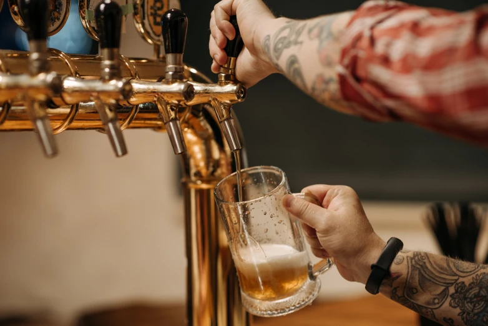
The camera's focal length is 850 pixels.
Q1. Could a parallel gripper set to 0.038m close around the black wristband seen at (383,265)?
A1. yes

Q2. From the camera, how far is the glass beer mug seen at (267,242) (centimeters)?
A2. about 88.4cm

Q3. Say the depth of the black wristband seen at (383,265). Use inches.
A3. about 37.6in

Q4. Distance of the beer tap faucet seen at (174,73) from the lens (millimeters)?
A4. about 812mm

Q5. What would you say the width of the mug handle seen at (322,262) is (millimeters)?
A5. about 22mm

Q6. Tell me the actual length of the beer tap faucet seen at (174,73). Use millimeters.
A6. about 137mm

